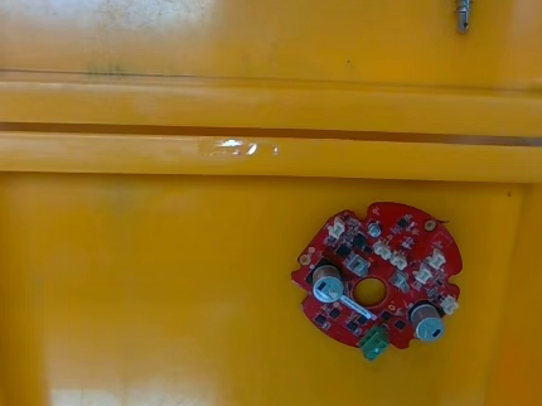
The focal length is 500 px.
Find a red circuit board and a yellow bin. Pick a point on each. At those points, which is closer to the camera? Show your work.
Red circuit board: pixel (429, 254), depth ≈ 26.9 cm
Yellow bin: pixel (173, 105), depth ≈ 19.1 cm
Comparison: 19.1 < 26.9
Closer: yellow bin
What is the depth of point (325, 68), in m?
0.247
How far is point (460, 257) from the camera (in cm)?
27.2
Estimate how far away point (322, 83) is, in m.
0.250
